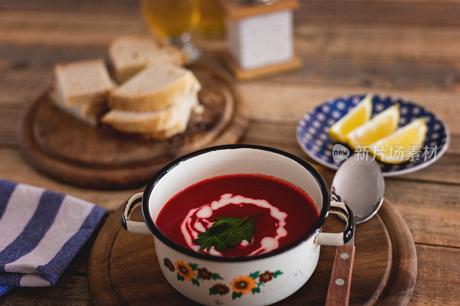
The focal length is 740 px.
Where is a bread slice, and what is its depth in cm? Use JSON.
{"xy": [153, 119], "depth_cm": 78.8}
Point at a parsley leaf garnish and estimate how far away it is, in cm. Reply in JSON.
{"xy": [227, 233], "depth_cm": 56.9}
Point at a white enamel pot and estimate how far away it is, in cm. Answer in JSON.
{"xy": [237, 270], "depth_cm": 53.1}
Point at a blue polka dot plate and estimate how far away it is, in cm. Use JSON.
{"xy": [342, 105], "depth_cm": 81.4}
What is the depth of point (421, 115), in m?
0.784
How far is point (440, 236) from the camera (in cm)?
65.2
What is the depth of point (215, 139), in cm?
79.8
